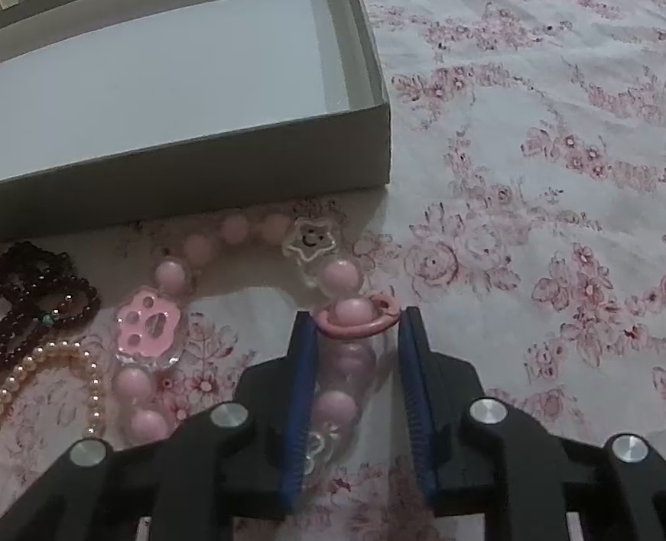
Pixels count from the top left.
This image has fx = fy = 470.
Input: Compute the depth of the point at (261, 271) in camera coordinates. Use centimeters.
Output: 15.0
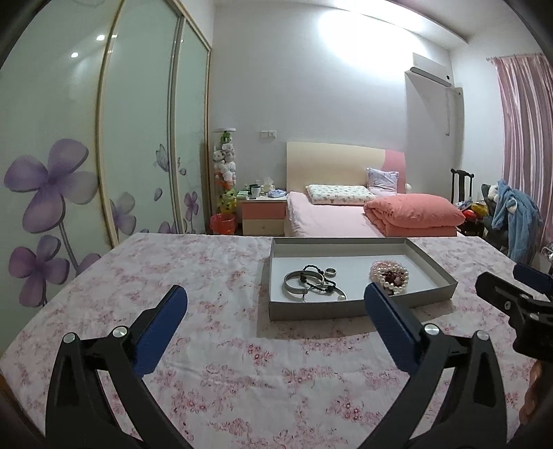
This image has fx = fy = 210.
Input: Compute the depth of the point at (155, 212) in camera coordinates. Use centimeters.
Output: 128.0
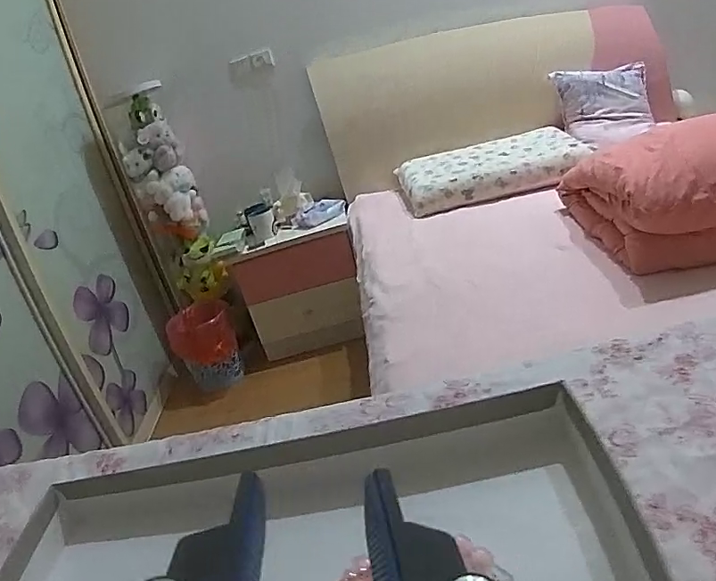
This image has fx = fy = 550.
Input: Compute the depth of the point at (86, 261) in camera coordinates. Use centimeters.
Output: 177.2
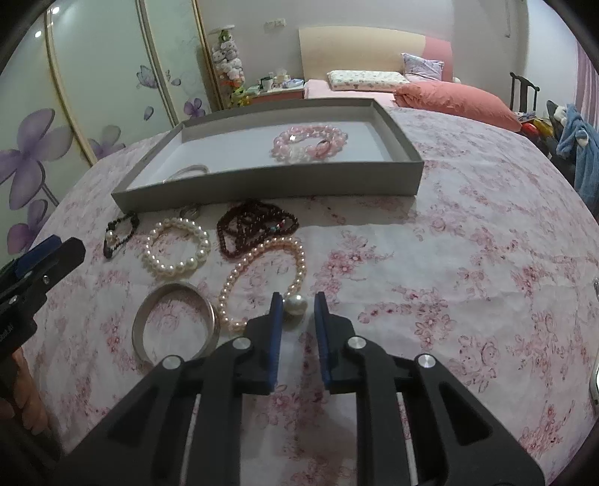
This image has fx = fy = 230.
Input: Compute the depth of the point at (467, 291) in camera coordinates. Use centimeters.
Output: 12.2
